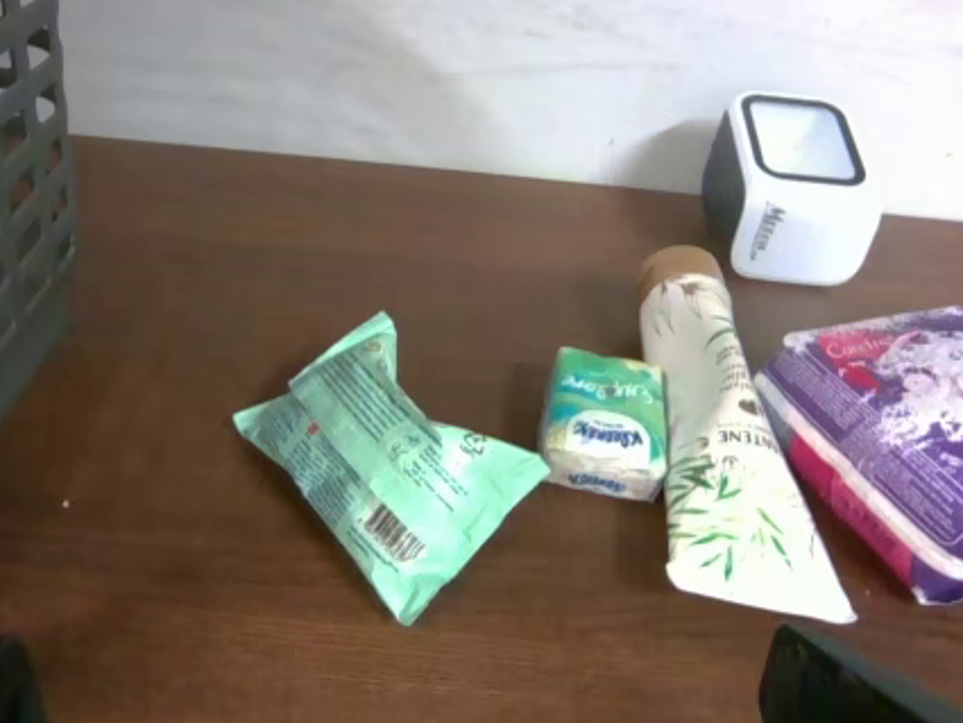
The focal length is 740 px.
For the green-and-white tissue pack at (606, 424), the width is 5.3 cm.
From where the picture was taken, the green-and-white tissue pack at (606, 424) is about 32.4 cm away.
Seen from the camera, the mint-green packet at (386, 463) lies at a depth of 27.9 cm.
